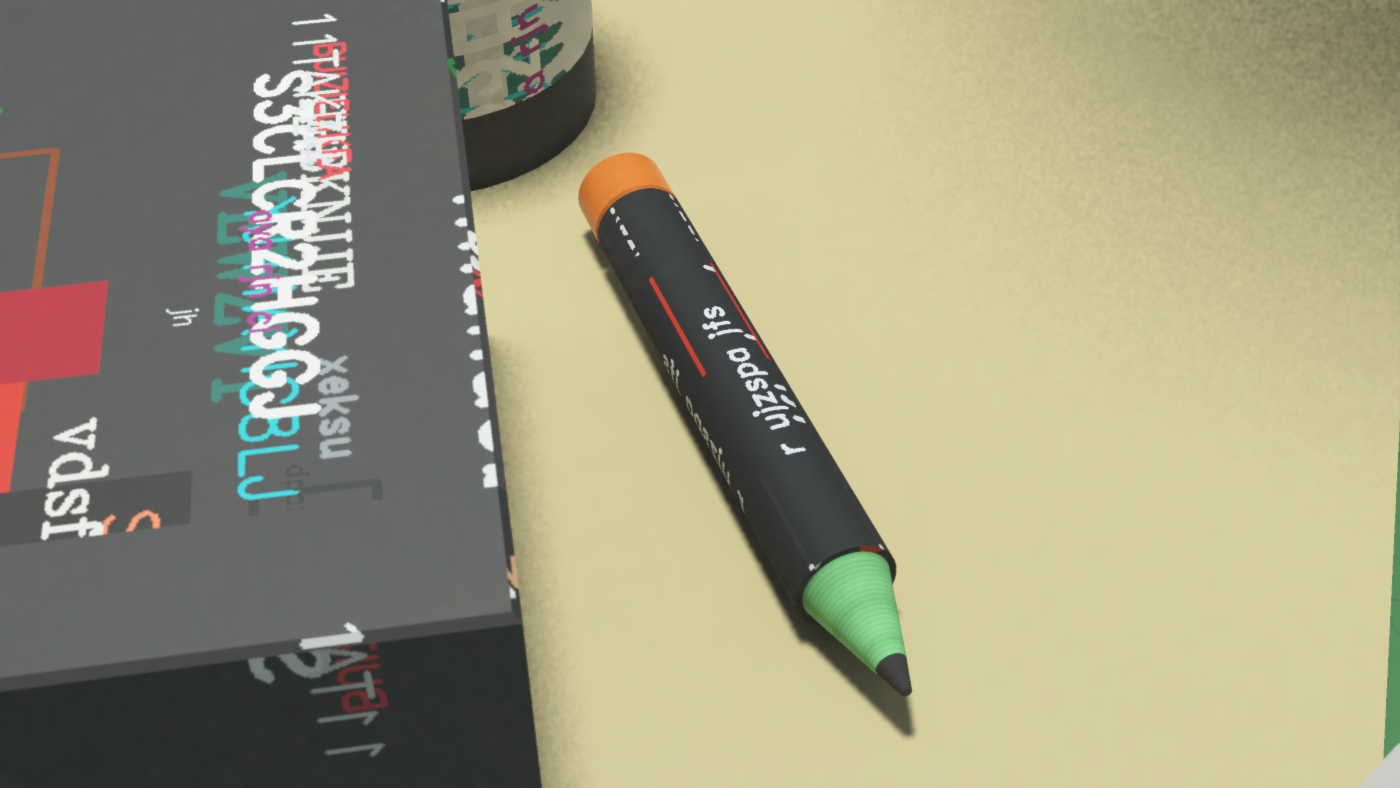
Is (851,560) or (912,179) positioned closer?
(851,560)

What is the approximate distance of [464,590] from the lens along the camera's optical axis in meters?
0.17

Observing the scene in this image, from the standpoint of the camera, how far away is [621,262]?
31.0 centimetres

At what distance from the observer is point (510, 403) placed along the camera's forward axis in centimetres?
30.1

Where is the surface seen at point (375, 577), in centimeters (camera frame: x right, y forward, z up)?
(-2.8, 16.9, -1.6)

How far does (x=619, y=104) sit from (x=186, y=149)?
15.1 cm

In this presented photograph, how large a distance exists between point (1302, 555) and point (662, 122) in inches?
5.52

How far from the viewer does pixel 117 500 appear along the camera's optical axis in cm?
17.7

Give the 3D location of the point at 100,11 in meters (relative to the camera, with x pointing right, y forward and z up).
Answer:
(-0.072, 0.238, 0.046)

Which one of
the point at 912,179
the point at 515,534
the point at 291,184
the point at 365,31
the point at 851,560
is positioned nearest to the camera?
the point at 291,184

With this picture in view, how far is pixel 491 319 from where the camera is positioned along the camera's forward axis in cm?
31.5

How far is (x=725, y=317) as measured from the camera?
293 millimetres

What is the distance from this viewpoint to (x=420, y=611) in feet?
0.55

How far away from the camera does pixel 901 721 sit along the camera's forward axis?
0.837 feet

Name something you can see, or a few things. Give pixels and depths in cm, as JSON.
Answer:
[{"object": "marker", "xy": [748, 415], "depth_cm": 27.7}]

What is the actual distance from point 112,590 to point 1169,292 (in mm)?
198

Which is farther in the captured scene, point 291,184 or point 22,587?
point 291,184
